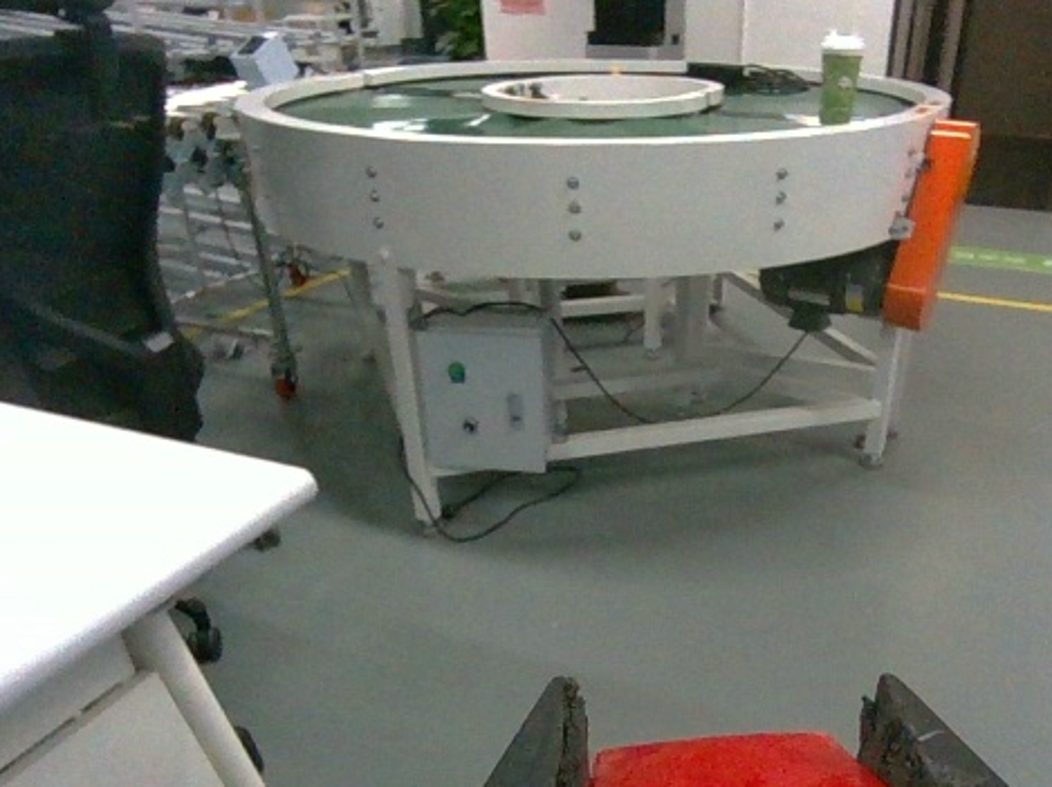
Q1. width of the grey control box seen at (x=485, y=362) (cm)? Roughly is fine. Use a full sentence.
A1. The true width of the grey control box seen at (x=485, y=362) is 27 centimeters.

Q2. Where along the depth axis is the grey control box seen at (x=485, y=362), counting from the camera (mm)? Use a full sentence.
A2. In this image, the depth of the grey control box seen at (x=485, y=362) is roughly 1817 millimeters.

